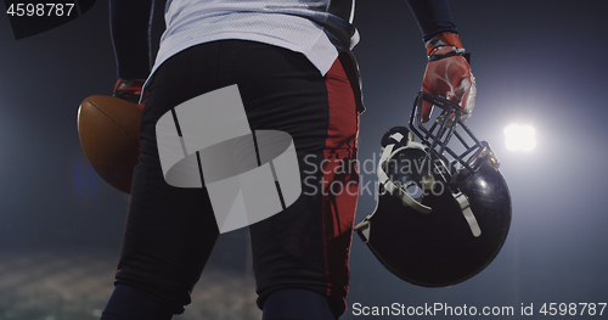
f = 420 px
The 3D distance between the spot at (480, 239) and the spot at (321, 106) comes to 441 millimeters.
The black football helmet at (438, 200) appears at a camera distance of 712 millimeters.
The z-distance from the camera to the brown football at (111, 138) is 684 millimeters.
